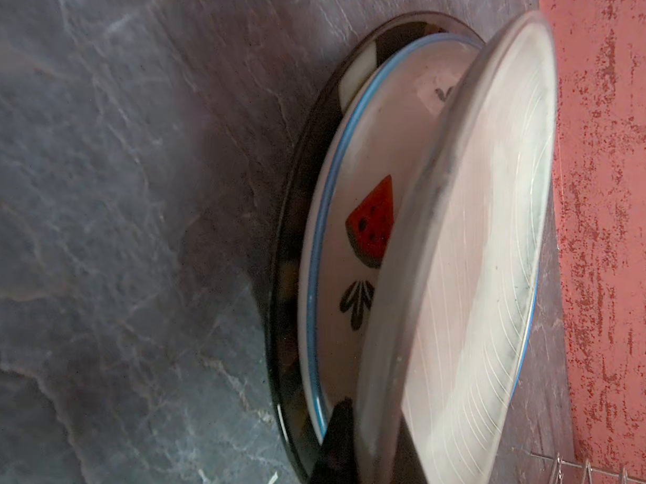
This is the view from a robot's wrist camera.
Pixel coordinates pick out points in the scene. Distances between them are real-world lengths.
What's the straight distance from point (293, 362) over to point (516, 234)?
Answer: Roughly 159 millimetres.
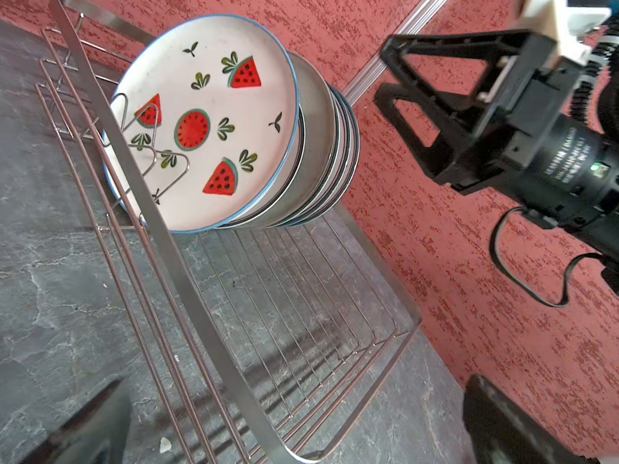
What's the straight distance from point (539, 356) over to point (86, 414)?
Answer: Roughly 814 millimetres.
